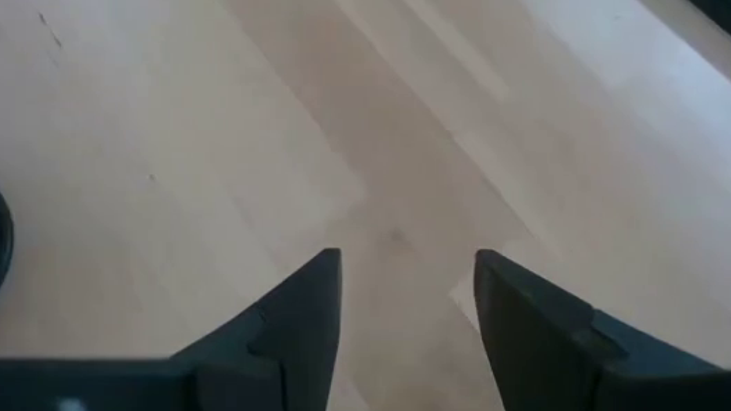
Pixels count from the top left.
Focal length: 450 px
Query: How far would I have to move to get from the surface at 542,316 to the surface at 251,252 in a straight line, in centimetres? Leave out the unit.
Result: 12.1
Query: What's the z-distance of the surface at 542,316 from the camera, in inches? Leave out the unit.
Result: 2.8
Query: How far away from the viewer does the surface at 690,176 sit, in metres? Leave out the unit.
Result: 0.225
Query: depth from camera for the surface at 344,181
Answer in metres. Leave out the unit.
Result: 0.186
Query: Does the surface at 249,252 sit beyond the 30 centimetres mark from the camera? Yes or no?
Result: no
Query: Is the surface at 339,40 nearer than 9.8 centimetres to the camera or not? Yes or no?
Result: no
